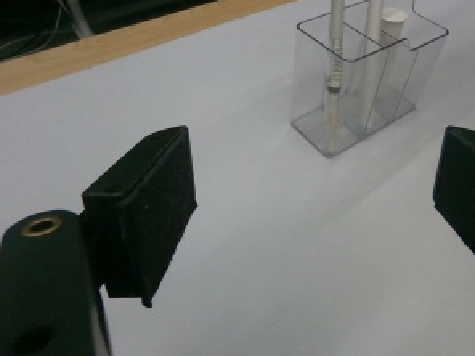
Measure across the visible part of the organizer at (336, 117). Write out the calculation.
True size ≈ 14.5 cm
Opposite edges: (293, 103), (433, 22)
Size in the image = √((433 − 293)² + (103 − 22)²) = 162 px
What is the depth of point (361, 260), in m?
0.252
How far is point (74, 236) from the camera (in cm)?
6.5
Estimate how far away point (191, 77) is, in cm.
38.5
